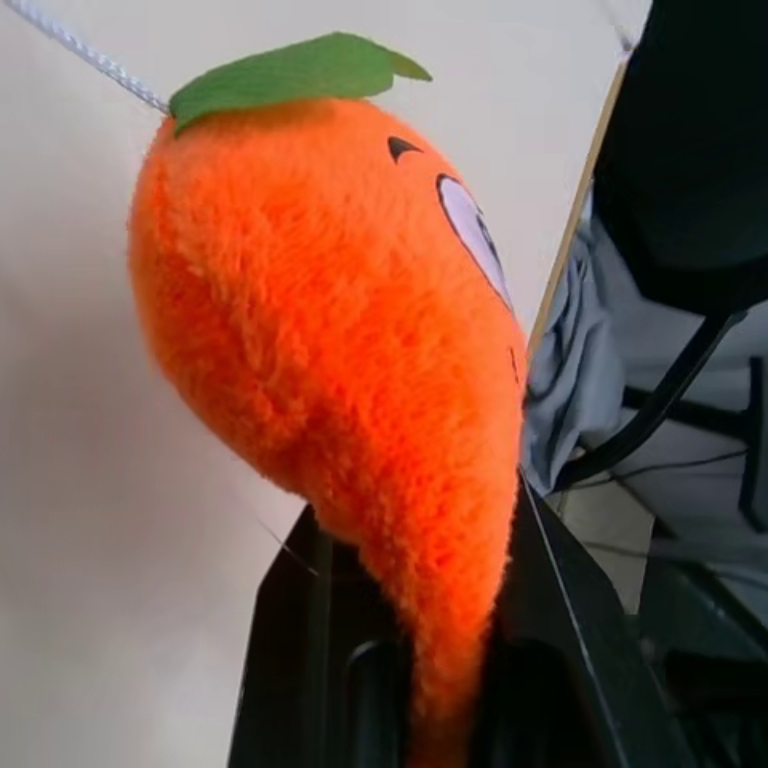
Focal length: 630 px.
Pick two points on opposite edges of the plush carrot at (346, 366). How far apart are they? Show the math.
True span: about 7.5 cm
Endpoints: (232, 64), (474, 701)
Apparent span = sqrt((474 - 232)^2 + (701 - 64)^2) = 681 px
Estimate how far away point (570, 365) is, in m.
0.866
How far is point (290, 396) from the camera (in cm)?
6.0
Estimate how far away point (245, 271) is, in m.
0.061
